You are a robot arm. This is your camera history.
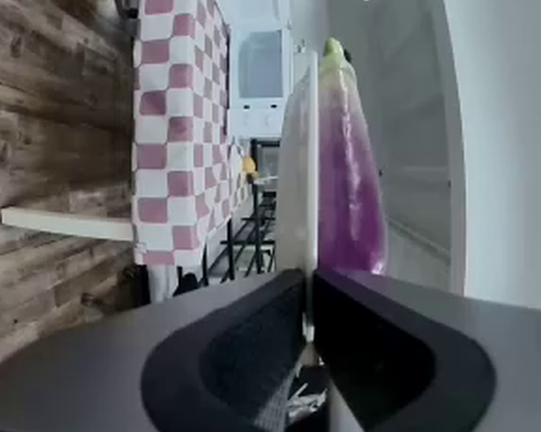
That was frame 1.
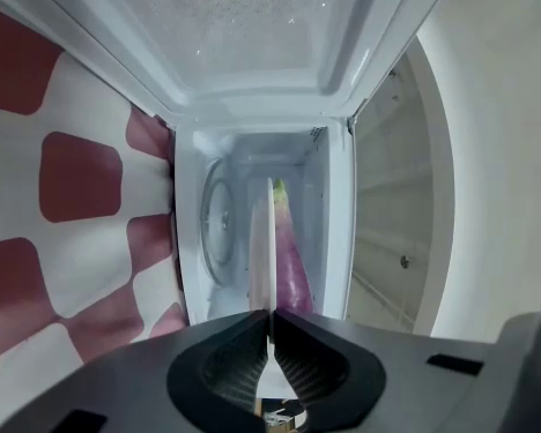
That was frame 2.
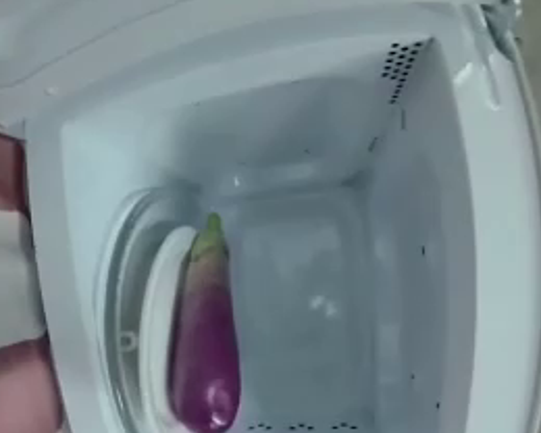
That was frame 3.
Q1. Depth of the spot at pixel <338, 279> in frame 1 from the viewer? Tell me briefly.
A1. Somewhere near 0.11 m.

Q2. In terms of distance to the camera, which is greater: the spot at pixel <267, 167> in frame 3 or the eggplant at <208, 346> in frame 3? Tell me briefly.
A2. Looks like the spot at pixel <267, 167> in frame 3.

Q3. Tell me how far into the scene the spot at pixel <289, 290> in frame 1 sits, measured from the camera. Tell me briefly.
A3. 0.11 m or so.

